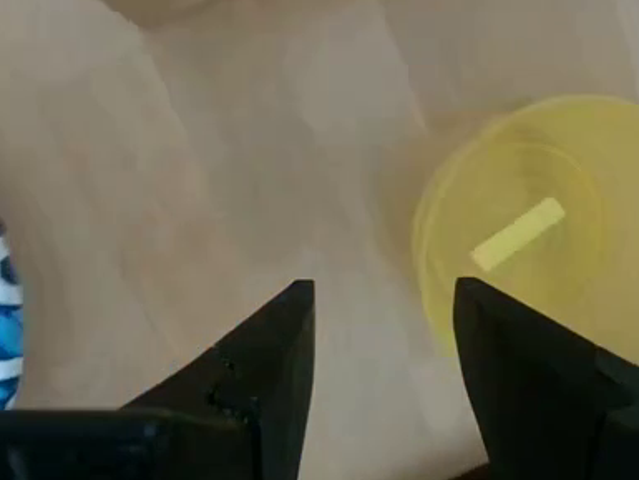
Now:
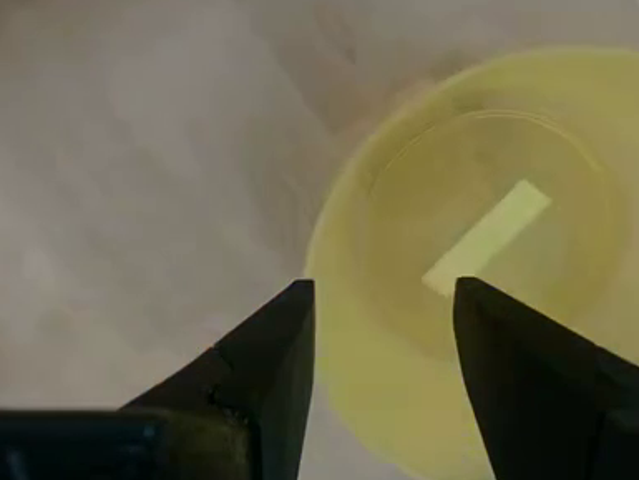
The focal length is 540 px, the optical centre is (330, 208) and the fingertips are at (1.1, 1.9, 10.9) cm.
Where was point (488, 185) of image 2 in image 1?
[527, 195]
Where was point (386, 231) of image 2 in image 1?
[453, 214]
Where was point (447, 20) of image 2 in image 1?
[520, 77]
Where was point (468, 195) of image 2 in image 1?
[513, 199]
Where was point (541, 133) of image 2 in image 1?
[565, 165]
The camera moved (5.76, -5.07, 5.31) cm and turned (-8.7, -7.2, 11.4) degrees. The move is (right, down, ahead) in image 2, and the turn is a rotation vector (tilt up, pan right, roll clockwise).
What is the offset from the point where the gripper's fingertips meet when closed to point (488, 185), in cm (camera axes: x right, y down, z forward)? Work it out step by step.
Same point in image 1: (527, 195)
Lens distortion: small
Without the rotation = (527, 195) rotated by (8.7, 7.2, -11.4) degrees = (597, 60)
Shift in y = 60 - 185 = -125 px
Pixels from centre = 60 - 208 = -148 px
Depth = (focal length * move down - pixels from centre * move ahead) / shift = (540 * (-5.07) - (-148) * 5.31) / (-125) = (-2737.8 - (-785.88)) / (-125) = -1951.92 / (-125) = 15.6 cm
Right of the camera = (x - centre x) * depth / focal length = (488 - 330) * 15.6 / 540 = 4.6 cm
Down from the camera = (y - centre y) * depth / focal length = (185 - 208) * 15.6 / 540 = -0.7 cm
Offset = (right, down, depth) - fingertips = (4.6, -0.7, 15.6) - (1.1, 1.9, 10.9) = (3.5, -2.6, 4.7) cm
Between the fingers? no
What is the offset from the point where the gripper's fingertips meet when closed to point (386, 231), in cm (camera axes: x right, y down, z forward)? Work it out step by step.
Same point in image 1: (453, 214)
Lens distortion: small
Without the rotation = (453, 214) rotated by (8.7, 7.2, -11.4) degrees = (519, 98)
Shift in x = 519 - 386 = 133 px
Pixels from centre = 519 - 330 = 189 px
Depth = (focal length * move right - pixels from centre * move ahead) / shift = (540 * 5.76 - 189 * 5.31) / 133 = (3110.4 - 1003.59) / 133 = 2106.81 / 133 = 15.8 cm
Right of the camera = (x - centre x) * depth / focal length = (386 - 330) * 15.8 / 540 = 1.6 cm
Down from the camera = (y - centre y) * depth / focal length = (231 - 208) * 15.8 / 540 = 0.7 cm
Offset = (right, down, depth) - fingertips = (1.6, 0.7, 15.8) - (1.1, 1.9, 10.9) = (0.5, -1.2, 4.9) cm
Between the fingers? no
